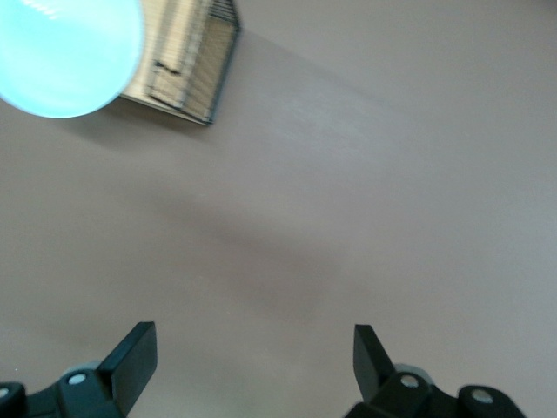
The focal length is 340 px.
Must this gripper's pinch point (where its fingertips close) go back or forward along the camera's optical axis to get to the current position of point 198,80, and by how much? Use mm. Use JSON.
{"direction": "forward", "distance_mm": 293}

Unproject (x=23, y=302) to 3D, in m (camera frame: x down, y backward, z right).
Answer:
(0.162, -0.585, -0.452)

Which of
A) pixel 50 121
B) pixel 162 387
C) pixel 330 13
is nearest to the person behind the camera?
pixel 330 13

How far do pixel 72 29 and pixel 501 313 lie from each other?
737mm

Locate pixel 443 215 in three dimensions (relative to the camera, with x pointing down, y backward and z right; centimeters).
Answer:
(0.8, -54.5, 26.5)

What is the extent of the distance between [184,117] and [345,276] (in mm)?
357

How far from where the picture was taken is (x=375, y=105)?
0.521m

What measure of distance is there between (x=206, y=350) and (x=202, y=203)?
0.263 metres

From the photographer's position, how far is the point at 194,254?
0.565m

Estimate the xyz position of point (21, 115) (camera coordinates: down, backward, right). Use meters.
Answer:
(-0.152, -0.536, -0.416)

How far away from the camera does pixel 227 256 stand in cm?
56.5

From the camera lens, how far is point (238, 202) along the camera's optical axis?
0.550 meters

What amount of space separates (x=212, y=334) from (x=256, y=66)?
0.452m

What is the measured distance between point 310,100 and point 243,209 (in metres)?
0.202

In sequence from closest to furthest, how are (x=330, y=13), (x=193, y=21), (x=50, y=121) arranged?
(x=193, y=21) → (x=330, y=13) → (x=50, y=121)

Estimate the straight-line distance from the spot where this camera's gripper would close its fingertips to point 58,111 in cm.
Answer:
35.6

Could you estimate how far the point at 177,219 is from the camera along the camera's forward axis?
1.825 feet

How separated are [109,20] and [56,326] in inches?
20.40

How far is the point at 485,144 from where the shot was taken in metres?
0.527

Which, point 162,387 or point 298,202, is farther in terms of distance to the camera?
point 162,387

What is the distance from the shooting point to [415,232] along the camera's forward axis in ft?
1.806

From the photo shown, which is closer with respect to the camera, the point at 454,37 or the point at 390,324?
the point at 454,37

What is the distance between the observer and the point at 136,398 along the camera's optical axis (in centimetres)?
12.7

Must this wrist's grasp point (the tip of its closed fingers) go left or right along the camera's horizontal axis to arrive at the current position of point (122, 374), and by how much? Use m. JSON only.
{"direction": "left", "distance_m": 0.045}

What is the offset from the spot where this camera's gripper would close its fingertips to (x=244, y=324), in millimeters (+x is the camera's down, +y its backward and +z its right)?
(138, -420, -53)

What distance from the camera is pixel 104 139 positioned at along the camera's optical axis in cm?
53.8

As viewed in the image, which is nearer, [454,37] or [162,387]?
[454,37]
